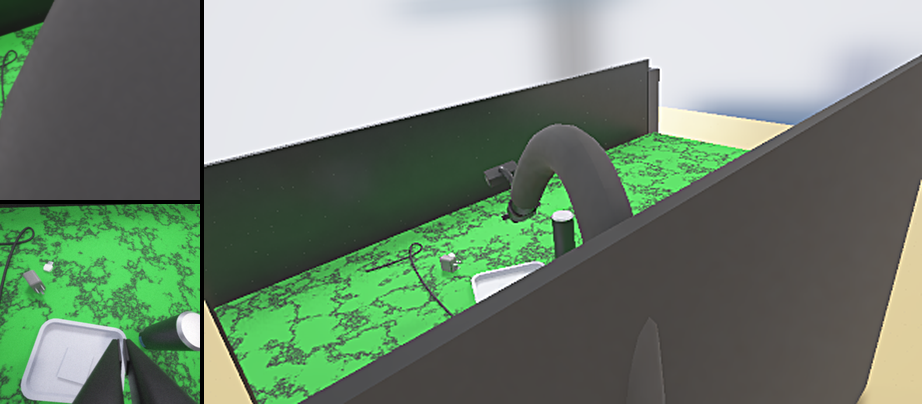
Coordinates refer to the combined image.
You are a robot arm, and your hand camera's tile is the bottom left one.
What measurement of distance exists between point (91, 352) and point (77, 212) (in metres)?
0.449

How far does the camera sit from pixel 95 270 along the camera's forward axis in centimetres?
32.1

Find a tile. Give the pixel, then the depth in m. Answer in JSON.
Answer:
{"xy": [76, 365], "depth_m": 0.225}

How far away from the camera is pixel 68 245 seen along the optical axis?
13.49 inches

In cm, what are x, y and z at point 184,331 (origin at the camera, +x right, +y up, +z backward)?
(10.8, -3.5, -13.7)

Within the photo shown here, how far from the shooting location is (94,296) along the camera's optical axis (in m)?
0.291

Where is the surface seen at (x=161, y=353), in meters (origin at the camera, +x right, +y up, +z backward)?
(0.142, -0.114, -0.254)

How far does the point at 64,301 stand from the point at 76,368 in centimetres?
14.5

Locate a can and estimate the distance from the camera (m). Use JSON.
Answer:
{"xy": [178, 334], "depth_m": 0.140}

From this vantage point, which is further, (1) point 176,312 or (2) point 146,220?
(2) point 146,220

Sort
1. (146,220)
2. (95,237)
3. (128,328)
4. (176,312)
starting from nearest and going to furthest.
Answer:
(128,328)
(176,312)
(95,237)
(146,220)

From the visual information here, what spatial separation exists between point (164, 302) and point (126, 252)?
19.4 cm

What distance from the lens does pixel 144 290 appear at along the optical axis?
31.1 centimetres

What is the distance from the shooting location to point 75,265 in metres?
0.320

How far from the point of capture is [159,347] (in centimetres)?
19.3

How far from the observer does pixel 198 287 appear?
1.097 ft

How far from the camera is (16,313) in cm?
26.1

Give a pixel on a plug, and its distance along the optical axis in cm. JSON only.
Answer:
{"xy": [34, 281], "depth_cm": 25.1}

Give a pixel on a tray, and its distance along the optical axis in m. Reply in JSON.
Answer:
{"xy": [54, 354], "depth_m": 0.235}

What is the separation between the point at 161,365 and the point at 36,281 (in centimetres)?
32.6

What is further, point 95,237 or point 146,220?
point 146,220
